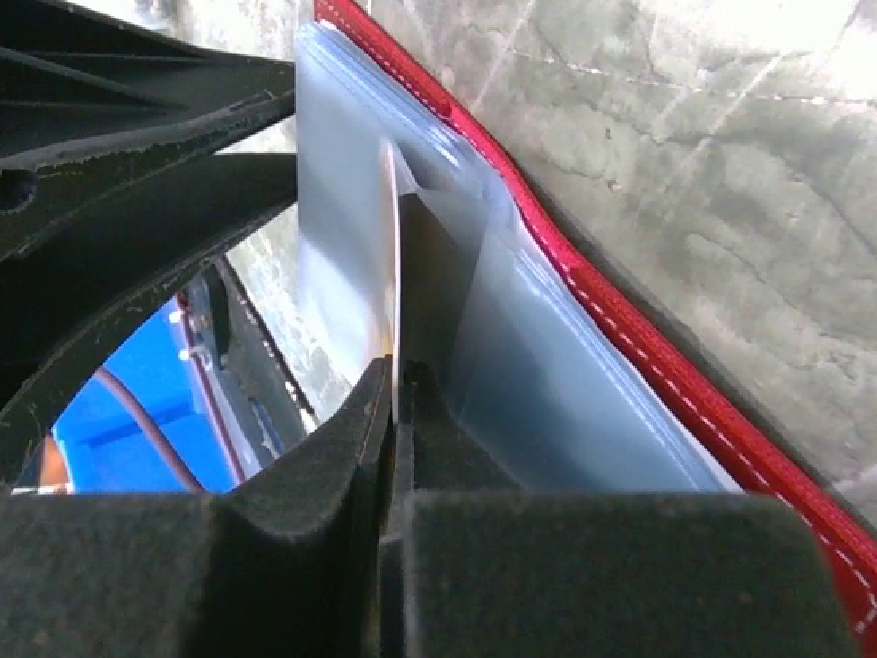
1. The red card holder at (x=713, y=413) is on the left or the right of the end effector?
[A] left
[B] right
B
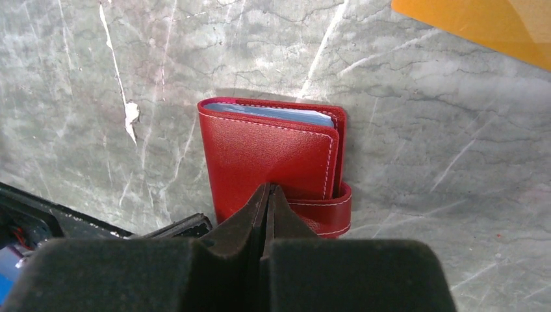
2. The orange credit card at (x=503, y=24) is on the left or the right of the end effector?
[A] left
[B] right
B
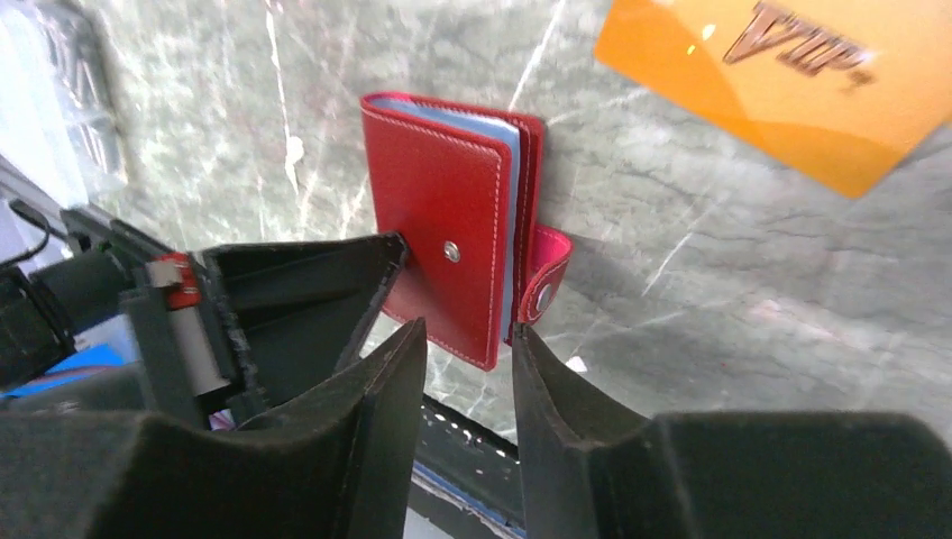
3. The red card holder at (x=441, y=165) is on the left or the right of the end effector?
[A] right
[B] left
B
